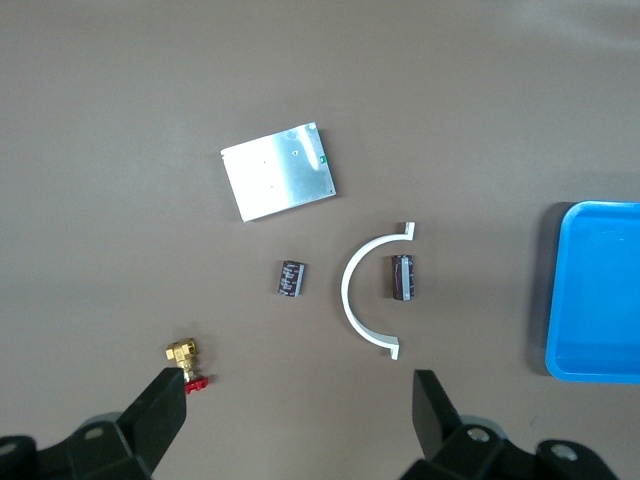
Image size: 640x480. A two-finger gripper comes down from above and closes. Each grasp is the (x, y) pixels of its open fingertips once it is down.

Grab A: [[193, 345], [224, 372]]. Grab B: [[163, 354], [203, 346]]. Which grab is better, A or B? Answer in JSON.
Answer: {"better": "B", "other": "finger_hits_object"}

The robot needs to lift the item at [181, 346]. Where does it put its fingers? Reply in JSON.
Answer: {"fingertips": [[167, 338], [199, 365]]}

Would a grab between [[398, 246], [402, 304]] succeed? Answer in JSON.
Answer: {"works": true}

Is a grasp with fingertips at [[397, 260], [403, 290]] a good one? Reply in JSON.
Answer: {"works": false, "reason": "too_narrow"}

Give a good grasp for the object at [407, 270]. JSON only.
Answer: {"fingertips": [[385, 276], [416, 274]]}

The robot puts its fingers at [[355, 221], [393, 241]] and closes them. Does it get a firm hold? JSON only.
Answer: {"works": false, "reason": "off_balance"}

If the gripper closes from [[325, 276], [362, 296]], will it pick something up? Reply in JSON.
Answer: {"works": true}

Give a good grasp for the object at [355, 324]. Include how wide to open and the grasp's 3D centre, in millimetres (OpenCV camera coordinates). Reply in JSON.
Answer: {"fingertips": [[334, 282], [354, 284]], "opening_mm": 30, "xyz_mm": [31, 58, 565]}

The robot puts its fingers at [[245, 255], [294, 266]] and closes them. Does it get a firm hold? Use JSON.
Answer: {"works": false, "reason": "finger_hits_object"}

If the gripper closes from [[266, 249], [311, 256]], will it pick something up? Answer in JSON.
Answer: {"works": false, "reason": "slips"}

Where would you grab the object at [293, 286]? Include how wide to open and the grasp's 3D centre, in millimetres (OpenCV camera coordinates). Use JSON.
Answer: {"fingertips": [[275, 273], [308, 279]], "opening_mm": 50, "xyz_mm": [-45, 47, 562]}

